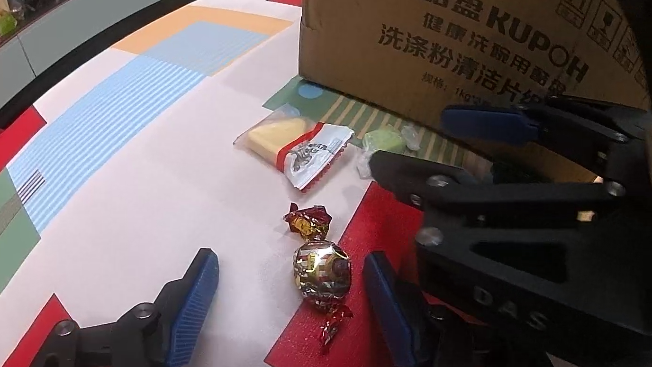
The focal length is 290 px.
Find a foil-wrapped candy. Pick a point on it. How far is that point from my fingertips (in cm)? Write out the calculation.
Where the fingertips would meet: at (290, 256), depth ≈ 13.1 cm
Foil-wrapped candy: at (322, 276), depth ≈ 10.3 cm
Ahead = object depth − fingertip depth = 10.3 − 13.1 = -2.8 cm
Right of the fingertips ≈ 1.2 cm
Down from the fingertips ≈ 0.1 cm
Straight-line distance = √(ahead² + right² + down²) = √((-2.8)² + 1.2² + 0.1²) = 3.0 cm
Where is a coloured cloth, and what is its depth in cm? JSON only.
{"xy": [128, 152], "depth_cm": 16.3}
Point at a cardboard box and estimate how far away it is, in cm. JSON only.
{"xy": [436, 0], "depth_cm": 11.1}
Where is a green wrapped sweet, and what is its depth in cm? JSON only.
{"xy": [384, 142], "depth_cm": 15.6}
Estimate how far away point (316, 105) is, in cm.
19.0
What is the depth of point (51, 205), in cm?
13.8
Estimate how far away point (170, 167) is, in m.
0.157
